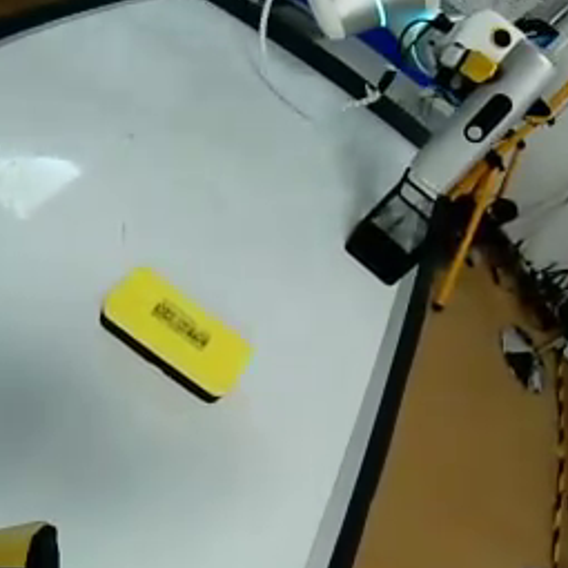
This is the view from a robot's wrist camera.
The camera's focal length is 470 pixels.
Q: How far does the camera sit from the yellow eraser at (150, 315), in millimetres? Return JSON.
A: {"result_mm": 310}
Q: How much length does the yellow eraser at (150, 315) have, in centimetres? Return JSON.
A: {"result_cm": 10.8}
